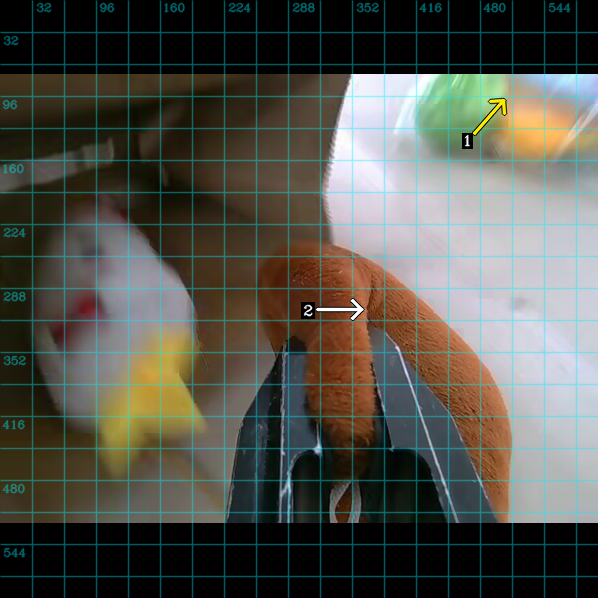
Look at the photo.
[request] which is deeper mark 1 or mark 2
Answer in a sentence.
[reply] It's mark 1.
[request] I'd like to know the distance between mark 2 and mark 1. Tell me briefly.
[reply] 336 mm or so.
